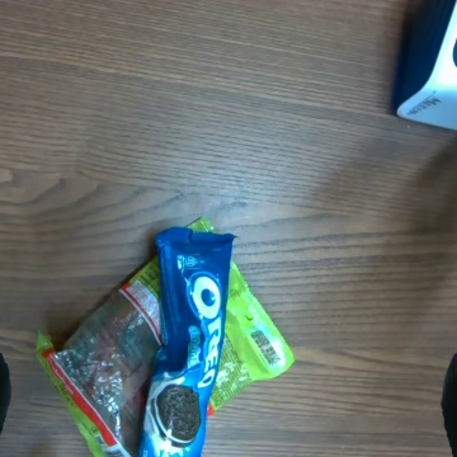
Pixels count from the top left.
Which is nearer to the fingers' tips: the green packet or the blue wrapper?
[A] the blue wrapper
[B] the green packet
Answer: [A] the blue wrapper
